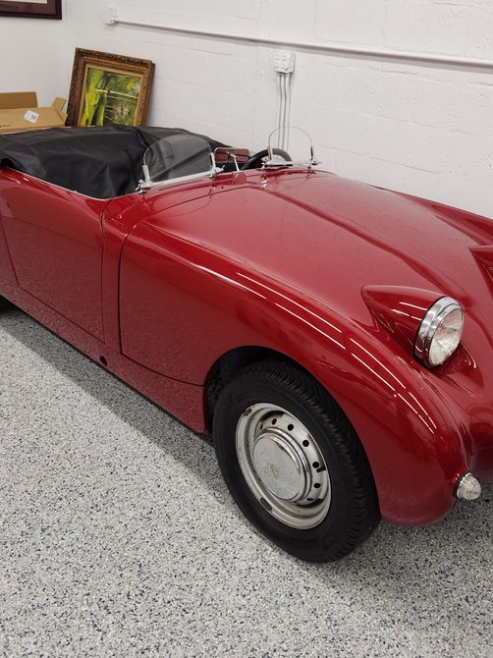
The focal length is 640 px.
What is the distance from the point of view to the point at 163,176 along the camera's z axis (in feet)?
7.20

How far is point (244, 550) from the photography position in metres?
1.81

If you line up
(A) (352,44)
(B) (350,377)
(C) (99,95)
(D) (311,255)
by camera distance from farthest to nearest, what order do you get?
(C) (99,95) → (A) (352,44) → (D) (311,255) → (B) (350,377)

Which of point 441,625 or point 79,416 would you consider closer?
point 441,625

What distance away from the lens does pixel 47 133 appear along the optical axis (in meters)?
2.58

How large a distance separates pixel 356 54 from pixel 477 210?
92 centimetres

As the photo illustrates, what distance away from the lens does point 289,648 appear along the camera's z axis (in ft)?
5.09

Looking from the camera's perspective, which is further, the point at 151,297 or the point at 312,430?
the point at 151,297

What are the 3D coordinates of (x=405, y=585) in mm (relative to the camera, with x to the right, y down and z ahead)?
(415, 663, 1723)

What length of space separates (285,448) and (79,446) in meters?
0.84

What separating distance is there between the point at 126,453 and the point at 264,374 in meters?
0.75

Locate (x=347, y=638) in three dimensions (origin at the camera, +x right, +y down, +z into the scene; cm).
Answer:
(24, 73, 158)

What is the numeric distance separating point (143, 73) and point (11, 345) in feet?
6.78

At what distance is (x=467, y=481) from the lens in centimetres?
137

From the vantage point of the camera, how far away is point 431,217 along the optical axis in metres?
2.11

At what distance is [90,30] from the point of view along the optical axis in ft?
13.8

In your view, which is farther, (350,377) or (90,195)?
(90,195)

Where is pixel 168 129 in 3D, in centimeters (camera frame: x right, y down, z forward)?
(-35, -89, 277)

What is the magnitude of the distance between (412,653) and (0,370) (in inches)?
69.8

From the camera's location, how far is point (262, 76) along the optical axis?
327 cm

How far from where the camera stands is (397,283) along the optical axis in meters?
1.63

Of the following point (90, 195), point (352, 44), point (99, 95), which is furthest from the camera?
point (99, 95)

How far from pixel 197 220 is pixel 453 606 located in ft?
4.06
